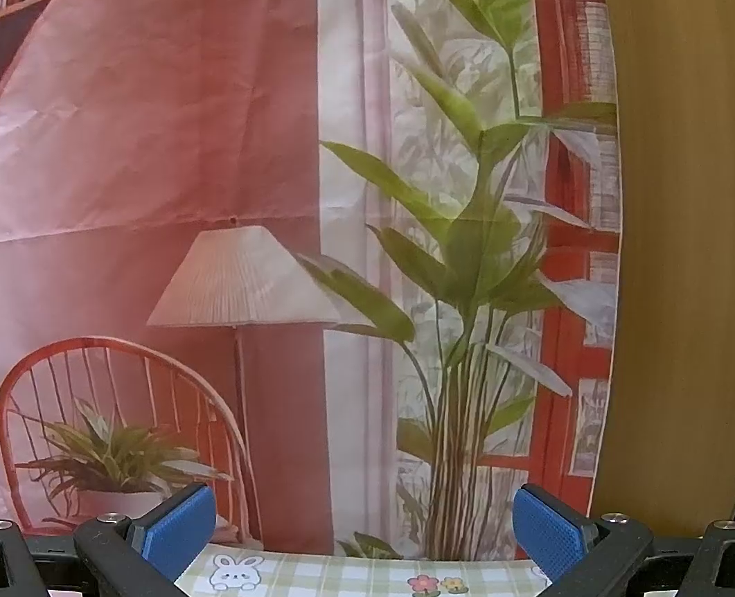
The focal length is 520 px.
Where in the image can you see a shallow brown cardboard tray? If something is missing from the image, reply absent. absent
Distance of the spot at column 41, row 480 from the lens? About 641mm
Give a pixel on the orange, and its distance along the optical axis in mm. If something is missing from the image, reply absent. absent
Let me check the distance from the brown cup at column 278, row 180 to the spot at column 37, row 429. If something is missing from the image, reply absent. absent
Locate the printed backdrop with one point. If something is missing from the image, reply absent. column 129, row 176
